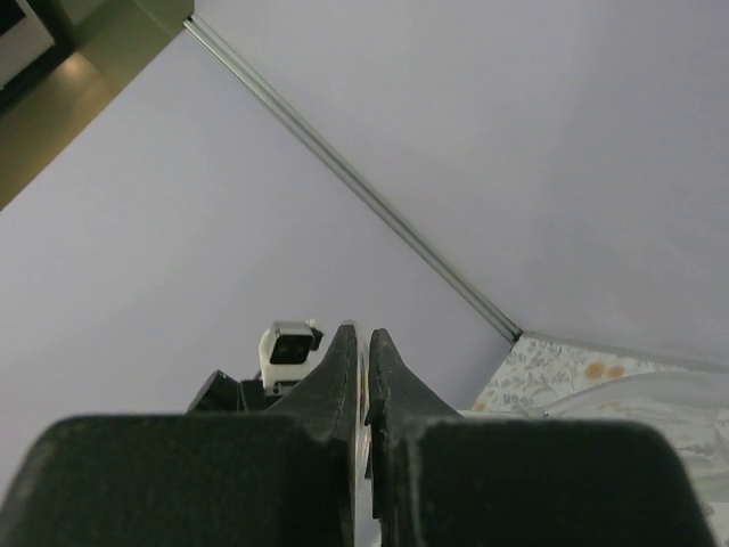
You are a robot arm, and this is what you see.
> Pick the farther one: the spot at pixel (x=661, y=227) or the spot at pixel (x=168, y=146).
spot at pixel (x=168, y=146)
> Quick one: depth of the spot at pixel (x=150, y=87)? Report lengths in centimetres. Digits only.
83.7
> Need depth of the spot at pixel (x=107, y=268) from the camera. Report lengths in centimetres. Digits only.
81.6
> Let me know the depth of the spot at pixel (x=66, y=253). Report lengths in centimetres. Digits only.
79.6
> Tell me how far into the scene the spot at pixel (x=284, y=301) sits, measured from the camera. Report lengths in centimetres. Digits only.
91.1
